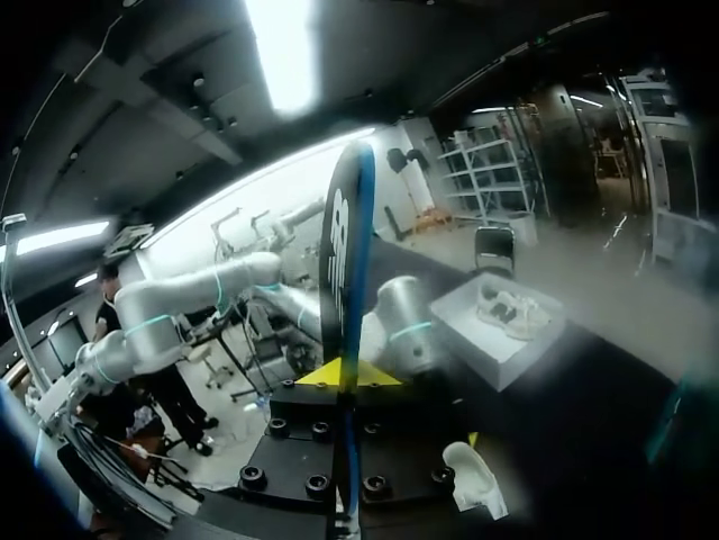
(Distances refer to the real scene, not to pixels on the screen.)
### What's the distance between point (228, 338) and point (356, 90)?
5.05 m

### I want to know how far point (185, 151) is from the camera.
3.02 m

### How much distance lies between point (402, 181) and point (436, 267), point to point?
3.98 m

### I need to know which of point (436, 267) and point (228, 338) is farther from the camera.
Point (228, 338)

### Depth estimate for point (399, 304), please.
0.45 m

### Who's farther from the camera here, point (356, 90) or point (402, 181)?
Point (402, 181)

